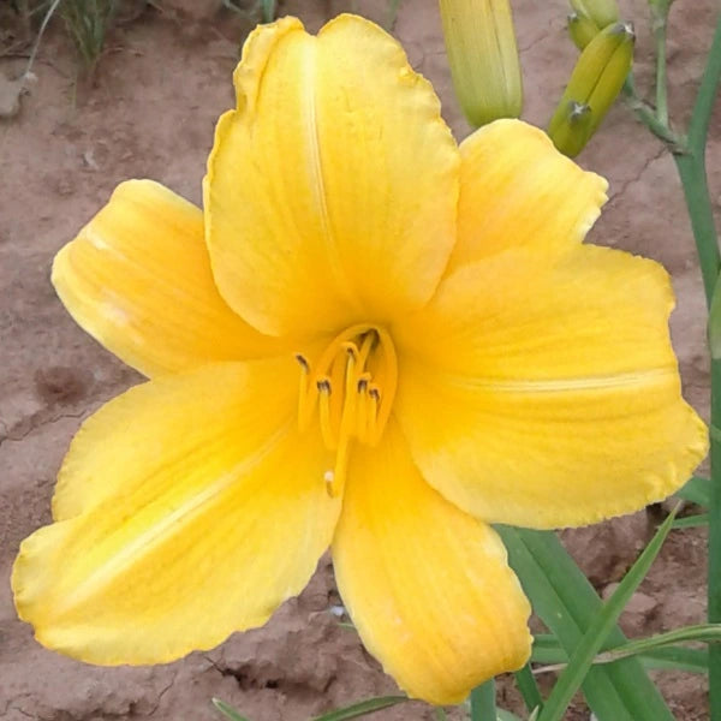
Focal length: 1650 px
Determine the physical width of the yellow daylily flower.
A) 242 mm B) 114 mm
B
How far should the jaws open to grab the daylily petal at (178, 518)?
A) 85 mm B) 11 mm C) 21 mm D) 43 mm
D
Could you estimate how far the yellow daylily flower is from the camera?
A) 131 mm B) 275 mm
B
